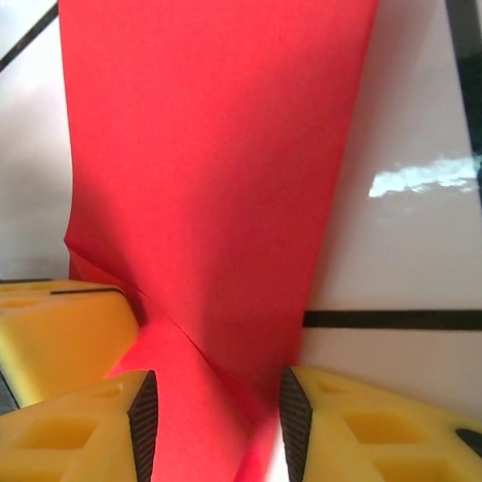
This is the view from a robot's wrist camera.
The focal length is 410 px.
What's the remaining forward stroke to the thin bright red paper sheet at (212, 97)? Roughly 2.9 cm.
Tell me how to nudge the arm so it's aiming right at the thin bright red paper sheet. 0.2 cm left and 6.0 cm up.
